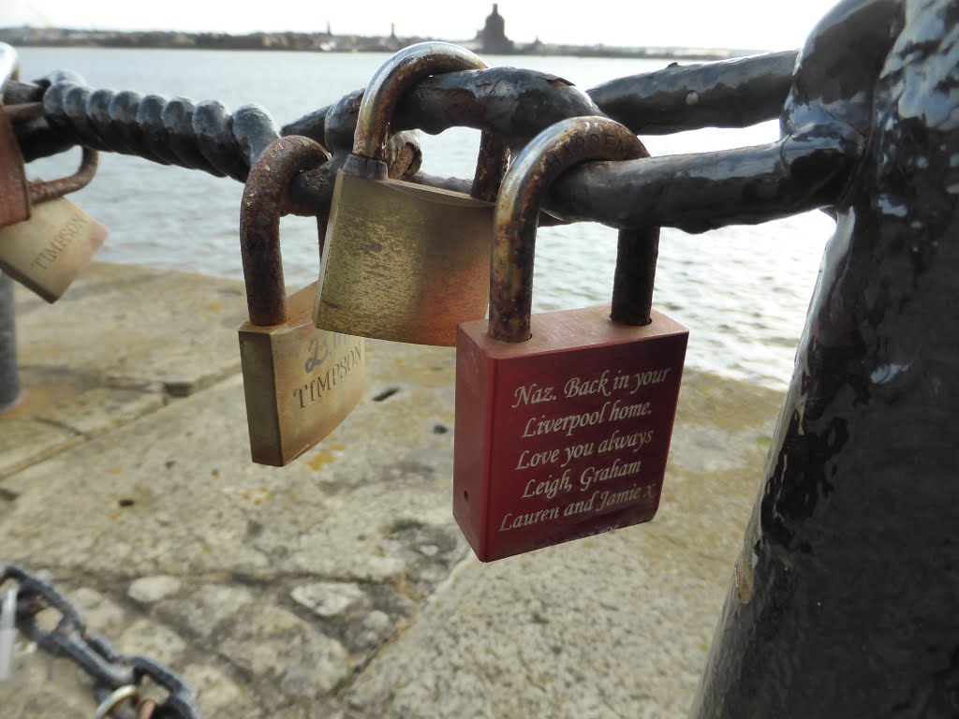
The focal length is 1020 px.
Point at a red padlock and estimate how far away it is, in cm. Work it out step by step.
Location: (560, 377)
Opposite edges: (549, 543), (583, 117)
Size in pixels = √((583 - 549)² + (543 - 117)²) = 427 px
True size ≈ 7.3 cm
Distance from the camera = focal length × true size / size in pixels = 1020 × 7.3 / 427 = 17.4 cm
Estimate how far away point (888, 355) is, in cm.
12.3
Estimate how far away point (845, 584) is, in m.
0.132
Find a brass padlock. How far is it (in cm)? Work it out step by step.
Location: (286, 329)
Opposite edges: (272, 145), (301, 452)
Size in pixels = √((301 - 272)² + (452 - 145)²) = 308 px
True size ≈ 6.3 cm
Distance from the camera = focal length × true size / size in pixels = 1020 × 6.3 / 308 = 20.9 cm
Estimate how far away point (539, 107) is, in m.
0.150
